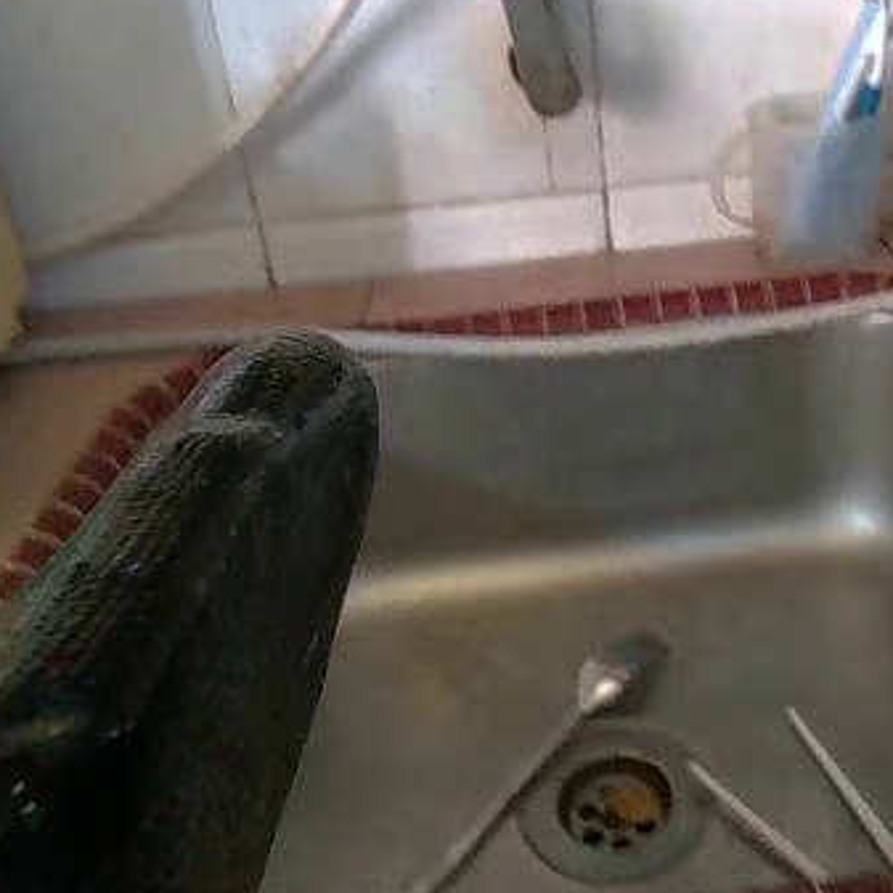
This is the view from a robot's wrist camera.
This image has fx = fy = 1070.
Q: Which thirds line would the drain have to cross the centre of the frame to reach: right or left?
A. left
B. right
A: A.
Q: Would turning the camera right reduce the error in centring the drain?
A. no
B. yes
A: B.
